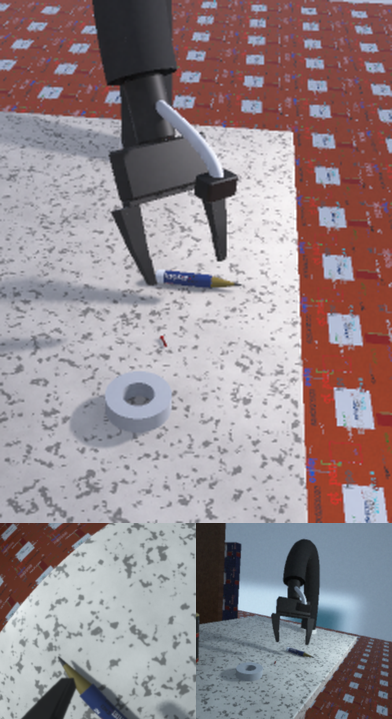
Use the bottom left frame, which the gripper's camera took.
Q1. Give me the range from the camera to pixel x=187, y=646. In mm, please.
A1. 143 millimetres

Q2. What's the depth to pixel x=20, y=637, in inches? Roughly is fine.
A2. 7 inches

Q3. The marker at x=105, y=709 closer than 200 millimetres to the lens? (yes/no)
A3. yes

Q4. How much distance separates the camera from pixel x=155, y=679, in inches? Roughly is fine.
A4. 6 inches

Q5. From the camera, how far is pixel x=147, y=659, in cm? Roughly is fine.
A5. 15 centimetres

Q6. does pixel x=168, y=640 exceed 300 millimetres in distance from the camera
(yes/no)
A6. no

